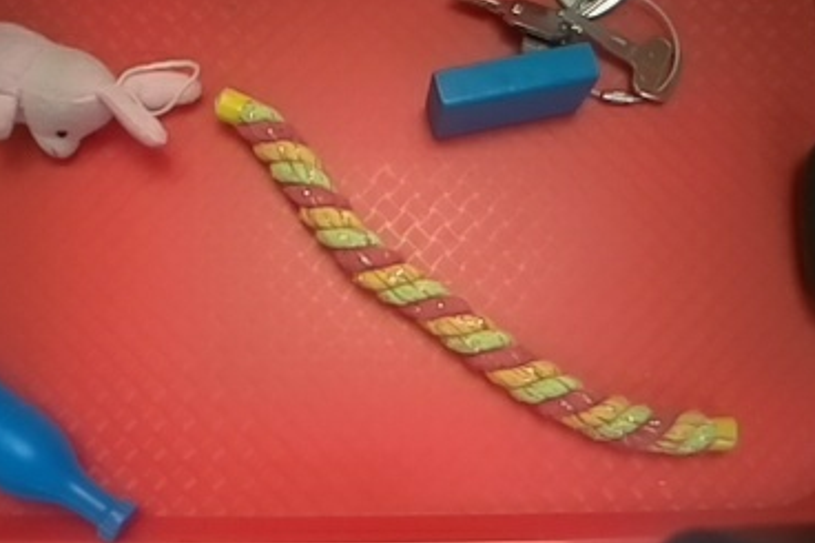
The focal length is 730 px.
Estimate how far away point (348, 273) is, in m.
0.29
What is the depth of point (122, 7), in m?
0.29
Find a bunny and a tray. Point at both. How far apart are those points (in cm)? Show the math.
Bunny: pixel (38, 83), depth ≈ 26.0 cm
Tray: pixel (592, 260), depth ≈ 29.1 cm
Offset across the image ≈ 21.8 cm
Depth offset = 29.1 − 26.0 = 3.1 cm
Straight-line distance = √(offset across the image² + depth offset²) = √(21.8² + 3.1²) = 22.0 cm
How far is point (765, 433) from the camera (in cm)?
28.9
